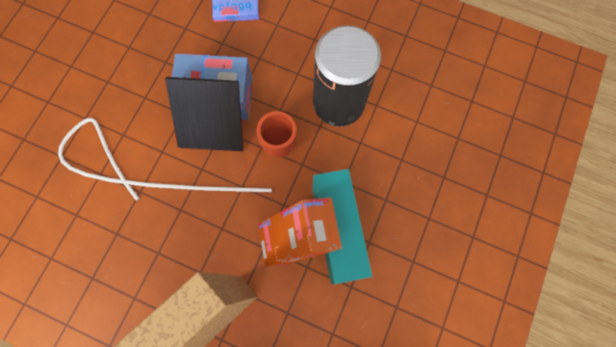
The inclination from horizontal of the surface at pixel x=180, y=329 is 0°.
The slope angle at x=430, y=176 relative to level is 0°.
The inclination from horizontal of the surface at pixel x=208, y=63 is 0°.
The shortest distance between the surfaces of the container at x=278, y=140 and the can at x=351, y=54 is 0.035m.
